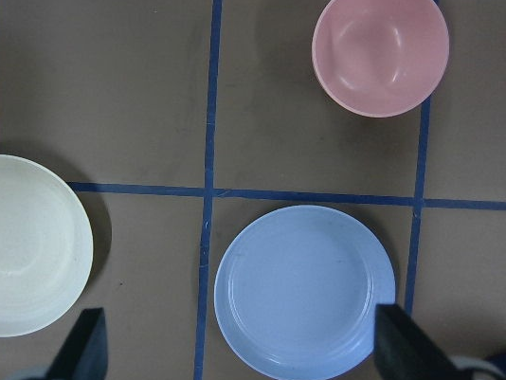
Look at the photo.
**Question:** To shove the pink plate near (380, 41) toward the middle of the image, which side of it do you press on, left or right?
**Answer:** right

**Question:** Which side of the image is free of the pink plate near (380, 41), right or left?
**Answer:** left

